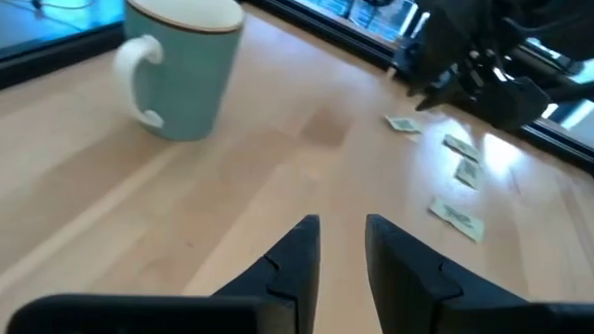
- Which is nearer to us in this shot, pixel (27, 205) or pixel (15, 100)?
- pixel (27, 205)
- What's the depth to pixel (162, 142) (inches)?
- 12.4 inches
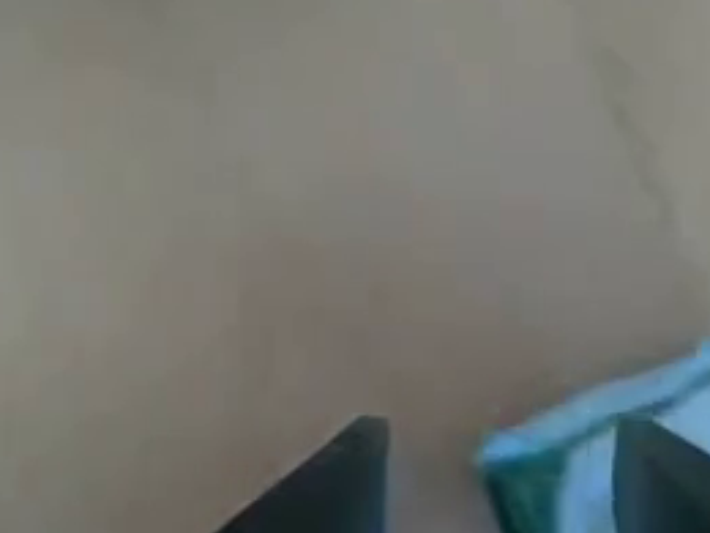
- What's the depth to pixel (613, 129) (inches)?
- 4.8 inches
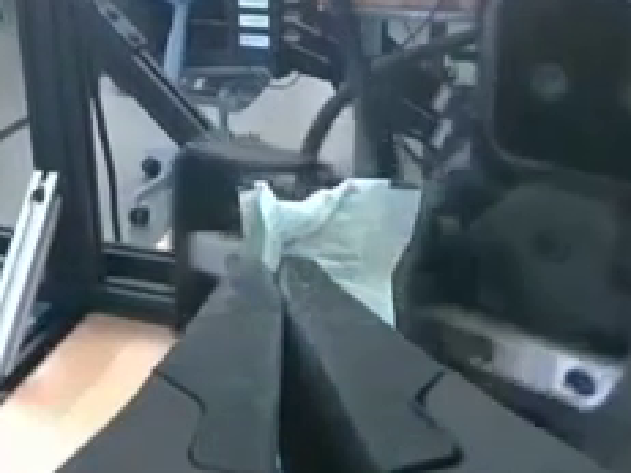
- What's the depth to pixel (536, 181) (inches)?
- 7.5 inches
